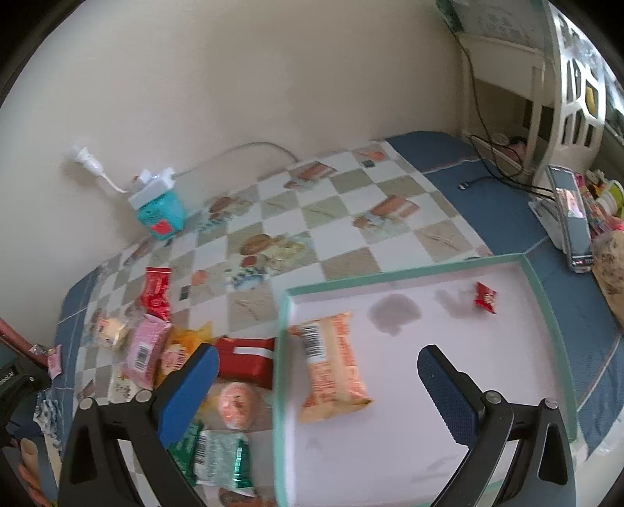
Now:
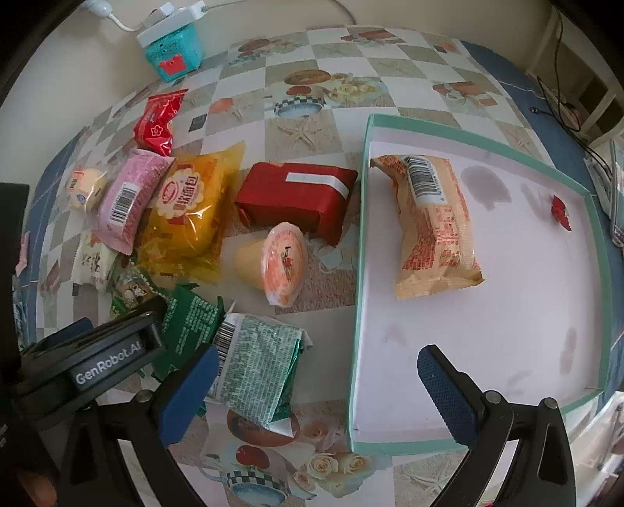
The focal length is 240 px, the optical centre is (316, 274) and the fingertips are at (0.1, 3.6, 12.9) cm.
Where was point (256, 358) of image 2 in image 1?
[220, 452]
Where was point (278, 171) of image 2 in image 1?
[229, 344]
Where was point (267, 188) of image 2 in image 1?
[223, 357]
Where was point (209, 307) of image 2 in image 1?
[193, 425]
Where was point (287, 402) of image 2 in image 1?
[245, 476]
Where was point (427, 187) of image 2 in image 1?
[311, 351]
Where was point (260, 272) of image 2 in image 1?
[219, 412]
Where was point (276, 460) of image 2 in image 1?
out of view
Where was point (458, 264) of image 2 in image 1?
[337, 399]
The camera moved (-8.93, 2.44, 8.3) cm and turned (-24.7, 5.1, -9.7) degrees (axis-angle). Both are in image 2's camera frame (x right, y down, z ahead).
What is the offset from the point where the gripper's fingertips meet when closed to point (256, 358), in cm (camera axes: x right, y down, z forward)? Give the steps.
Match in image 1: (220, 452)
Lens distortion: too large to triangulate
Depth: about 12.6 cm
Right of the camera: about -3.4 cm
Down from the camera: about 4.7 cm
Offset = (right, down, depth) - fingertips = (-3.4, 4.7, 12.6) - (0.1, 3.6, 12.9) = (-3.5, 1.1, -0.3) cm
Between the fingers? maybe
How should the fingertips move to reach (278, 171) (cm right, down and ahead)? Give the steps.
Match in image 1: (229, 344)
Lens distortion: too large to triangulate
Depth: about 15.0 cm
Right of the camera: about -2.6 cm
Down from the camera: about -7.0 cm
Offset = (right, down, depth) - fingertips = (-2.6, -7.0, 15.0) - (0.1, 3.6, 12.9) = (-2.7, -10.6, 2.1) cm
Between the fingers? no
